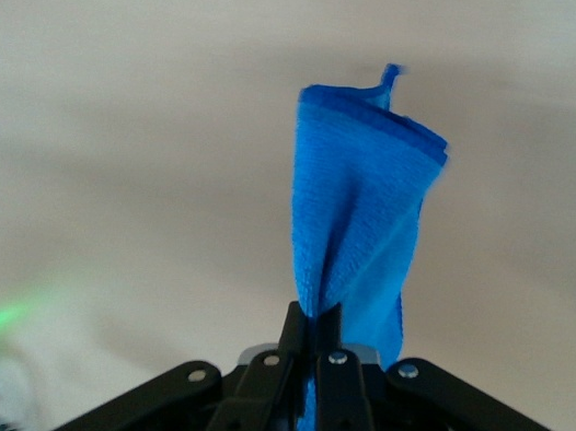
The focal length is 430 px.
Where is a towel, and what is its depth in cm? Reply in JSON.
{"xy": [368, 163], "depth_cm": 14.5}
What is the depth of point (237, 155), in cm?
45.3
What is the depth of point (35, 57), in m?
0.54
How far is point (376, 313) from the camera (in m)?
0.16
